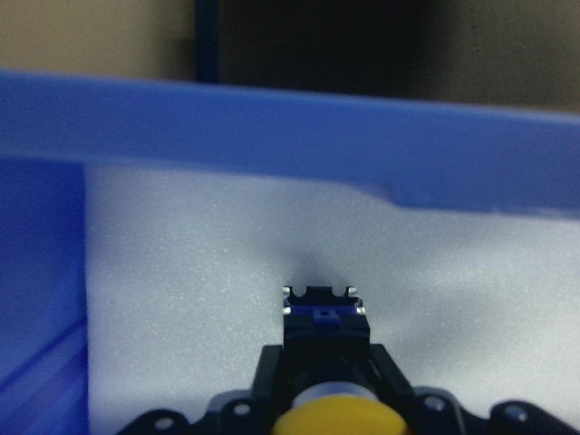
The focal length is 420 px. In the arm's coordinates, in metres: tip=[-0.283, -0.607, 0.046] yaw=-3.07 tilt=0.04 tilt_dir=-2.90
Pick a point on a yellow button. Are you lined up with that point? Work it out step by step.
Yellow button: at (339, 419)
Spot straight below the gripper: (317, 348)
Gap right in the picture ≈ -0.001 m
Gap up in the picture ≈ 0.013 m (measured parallel to the ground, though from here the point appears below the landing spot)
Picture right, in the arm's axes = (cos(yaw), sin(yaw)) = (cos(-3.07), sin(-3.07)) = (-0.997, -0.072)
Picture up, in the arm's axes = (-sin(yaw), cos(yaw)) = (0.072, -0.997)
Move = gap right · picture right + gap up · picture up = -0.001 · (-0.997, -0.072) + 0.013 · (0.072, -0.997) = (0.002, -0.013) m
Goal = tip + move = (-0.283, -0.607) + (0.002, -0.013) = (-0.281, -0.620) m
Length of the move = √(0.002² + (-0.013)²) = 0.013 m
Lined up (within 0.02 m)? 0.013 < 0.02, so yes
